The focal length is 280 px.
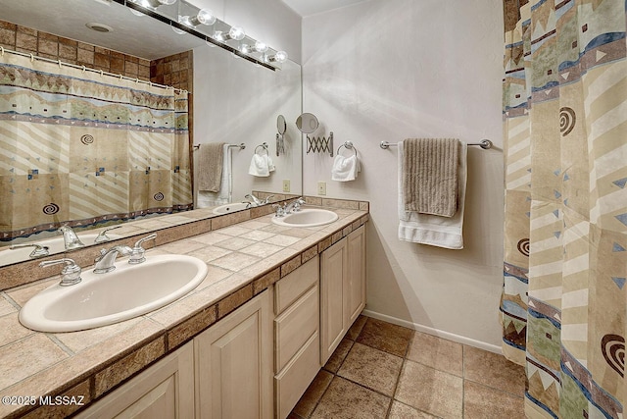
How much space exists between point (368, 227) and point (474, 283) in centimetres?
78

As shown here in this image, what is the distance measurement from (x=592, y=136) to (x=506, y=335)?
1.09m

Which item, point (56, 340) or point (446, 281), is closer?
point (56, 340)

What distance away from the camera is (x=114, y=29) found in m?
1.12

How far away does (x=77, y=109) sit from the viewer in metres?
1.02

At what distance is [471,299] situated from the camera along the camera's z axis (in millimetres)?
1836

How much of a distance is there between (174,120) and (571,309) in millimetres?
1577

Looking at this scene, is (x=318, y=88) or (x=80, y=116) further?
(x=318, y=88)

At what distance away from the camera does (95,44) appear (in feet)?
3.45

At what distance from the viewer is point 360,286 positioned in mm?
2035

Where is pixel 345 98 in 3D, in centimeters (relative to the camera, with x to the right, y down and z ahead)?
(24, -83, 209)

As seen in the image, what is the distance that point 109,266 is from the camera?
98cm

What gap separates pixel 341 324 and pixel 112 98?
162cm

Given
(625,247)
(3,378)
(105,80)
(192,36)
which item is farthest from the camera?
(192,36)

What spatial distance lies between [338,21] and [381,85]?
2.06 ft

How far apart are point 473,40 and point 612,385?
1855mm

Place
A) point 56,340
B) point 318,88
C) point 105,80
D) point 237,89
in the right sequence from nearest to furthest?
point 56,340
point 105,80
point 237,89
point 318,88

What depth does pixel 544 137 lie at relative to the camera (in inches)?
28.6

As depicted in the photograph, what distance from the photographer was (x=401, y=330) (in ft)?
6.68

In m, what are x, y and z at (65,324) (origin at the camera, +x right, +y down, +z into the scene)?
(-0.59, 0.27, 0.67)

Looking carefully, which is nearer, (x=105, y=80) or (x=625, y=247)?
(x=625, y=247)

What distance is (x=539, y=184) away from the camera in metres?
0.74

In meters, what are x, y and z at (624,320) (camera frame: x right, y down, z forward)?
(0.46, 0.16, 0.42)
